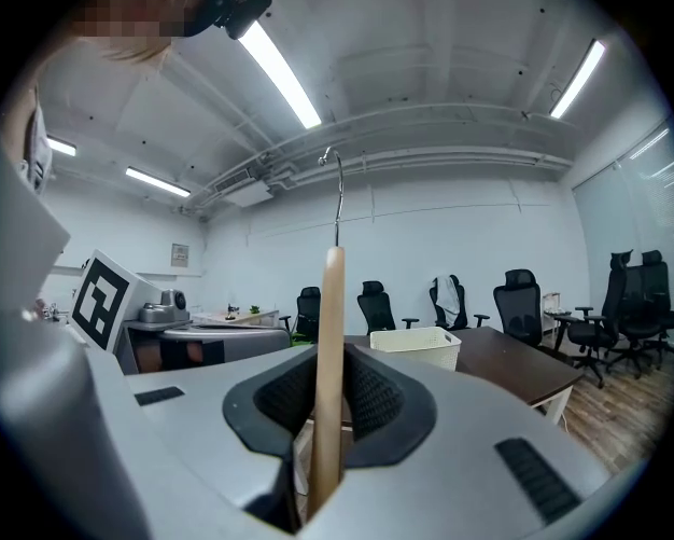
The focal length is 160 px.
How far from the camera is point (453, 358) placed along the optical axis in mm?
518

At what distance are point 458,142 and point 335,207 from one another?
2376mm

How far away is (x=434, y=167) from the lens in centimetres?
213.3

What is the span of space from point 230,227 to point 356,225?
9.879 ft

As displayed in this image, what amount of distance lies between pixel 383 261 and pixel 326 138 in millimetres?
2083

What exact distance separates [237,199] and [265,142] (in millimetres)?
1206

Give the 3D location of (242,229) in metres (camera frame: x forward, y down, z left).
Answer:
(3.278, -0.905, 2.098)

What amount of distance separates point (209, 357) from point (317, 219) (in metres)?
2.77

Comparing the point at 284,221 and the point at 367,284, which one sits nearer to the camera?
the point at 367,284

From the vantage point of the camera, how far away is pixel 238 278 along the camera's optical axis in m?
3.17

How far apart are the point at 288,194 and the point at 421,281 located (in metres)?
2.82

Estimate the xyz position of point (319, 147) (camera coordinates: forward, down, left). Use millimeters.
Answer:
(2118, -1865, 269)

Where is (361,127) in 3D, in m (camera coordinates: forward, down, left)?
(2.024, -2.197, -0.379)

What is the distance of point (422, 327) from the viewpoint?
80.72 inches

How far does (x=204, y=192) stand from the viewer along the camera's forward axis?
2.80 metres

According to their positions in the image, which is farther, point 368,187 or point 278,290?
point 278,290

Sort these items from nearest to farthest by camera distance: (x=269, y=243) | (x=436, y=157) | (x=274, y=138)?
1. (x=436, y=157)
2. (x=274, y=138)
3. (x=269, y=243)

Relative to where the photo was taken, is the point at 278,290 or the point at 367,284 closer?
the point at 367,284

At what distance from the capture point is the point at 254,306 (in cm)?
231.2

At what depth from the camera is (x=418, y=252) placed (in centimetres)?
215.0

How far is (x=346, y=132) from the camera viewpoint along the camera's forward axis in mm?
2045

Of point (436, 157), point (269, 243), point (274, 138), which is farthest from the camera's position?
point (269, 243)

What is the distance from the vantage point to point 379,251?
2.34 m
